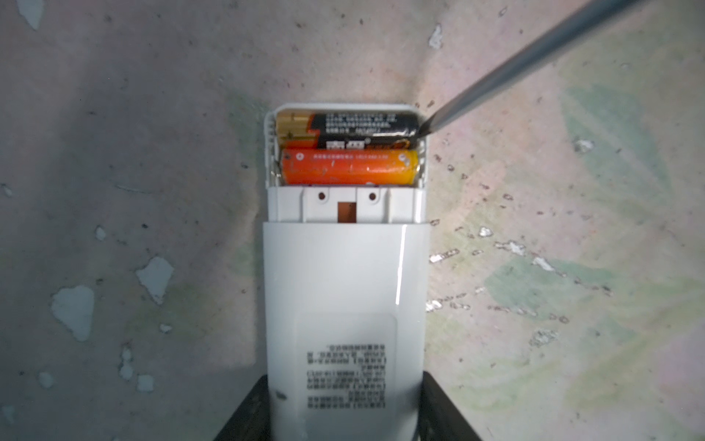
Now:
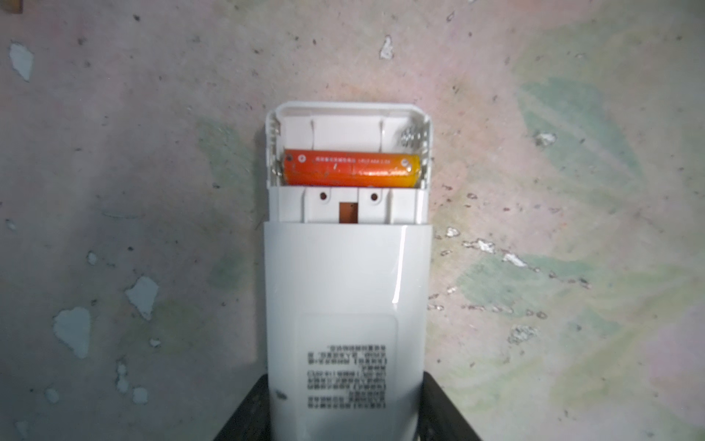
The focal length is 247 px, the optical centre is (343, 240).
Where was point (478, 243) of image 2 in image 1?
[510, 244]
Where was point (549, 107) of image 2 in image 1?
[591, 114]
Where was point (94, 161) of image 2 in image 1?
[110, 128]
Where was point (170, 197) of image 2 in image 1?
[193, 173]
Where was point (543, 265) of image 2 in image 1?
[570, 271]
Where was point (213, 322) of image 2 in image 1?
[231, 309]
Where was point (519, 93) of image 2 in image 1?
[563, 97]
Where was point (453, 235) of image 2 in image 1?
[486, 235]
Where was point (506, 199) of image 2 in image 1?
[541, 202]
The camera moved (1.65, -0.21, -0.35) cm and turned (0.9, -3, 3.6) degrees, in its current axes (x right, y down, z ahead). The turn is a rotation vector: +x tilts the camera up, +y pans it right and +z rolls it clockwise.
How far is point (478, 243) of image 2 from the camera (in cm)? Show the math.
Match in image 1: (510, 244)
Lens distortion: small
Corrected for the turn = (510, 244) rotated by (-0.9, 3, -3.6) degrees = (530, 237)
Disparity in x = 530 - 478 = 52 px
Pixels from centre = 530 - 343 = 187 px
Depth = (focal length * move right - pixels from centre * move ahead) / disparity = (247 * 1.65 - 187 * (-0.35)) / 52 = (407.55 - (-65.45)) / 52 = 473 / 52 = 9.1 cm
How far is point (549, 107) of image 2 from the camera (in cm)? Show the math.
Match in image 1: (591, 114)
Lens distortion: small, but non-square pixels can throw off triangulation
Estimated depth: about 8.6 cm
